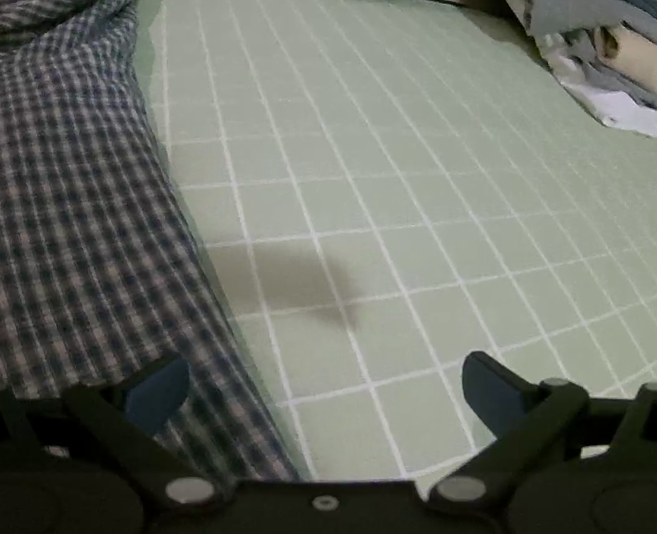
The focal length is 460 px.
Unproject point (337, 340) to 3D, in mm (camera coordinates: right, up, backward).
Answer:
(4, -36, -222)

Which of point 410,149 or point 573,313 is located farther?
point 410,149

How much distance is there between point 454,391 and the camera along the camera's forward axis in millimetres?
216

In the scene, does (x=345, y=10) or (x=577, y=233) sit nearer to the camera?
(x=577, y=233)

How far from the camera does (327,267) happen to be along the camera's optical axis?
25.0cm

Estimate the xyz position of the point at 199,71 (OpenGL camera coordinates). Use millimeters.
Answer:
(-109, 163, -353)

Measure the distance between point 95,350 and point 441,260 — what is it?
195 millimetres

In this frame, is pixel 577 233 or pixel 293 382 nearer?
pixel 293 382

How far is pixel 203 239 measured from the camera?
24.4 centimetres

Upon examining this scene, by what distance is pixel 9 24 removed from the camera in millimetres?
278

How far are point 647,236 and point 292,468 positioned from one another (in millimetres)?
360

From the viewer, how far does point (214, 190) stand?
10.59 inches

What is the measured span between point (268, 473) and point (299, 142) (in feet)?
0.733

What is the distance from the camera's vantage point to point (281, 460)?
0.173 meters

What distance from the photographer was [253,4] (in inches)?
18.67

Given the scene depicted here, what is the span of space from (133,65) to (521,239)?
340mm

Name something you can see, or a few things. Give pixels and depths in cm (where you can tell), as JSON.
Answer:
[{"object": "checked shirt", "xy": [28, 184]}, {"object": "green gridded sheet", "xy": [444, 216], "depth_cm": 29.7}]

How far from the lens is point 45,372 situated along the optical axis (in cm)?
16.5
